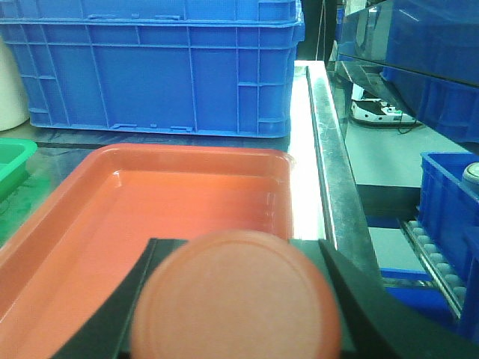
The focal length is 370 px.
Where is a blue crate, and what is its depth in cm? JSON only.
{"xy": [165, 76], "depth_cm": 52.2}
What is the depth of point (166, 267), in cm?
8.3
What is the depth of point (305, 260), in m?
0.086
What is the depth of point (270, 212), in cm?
40.1
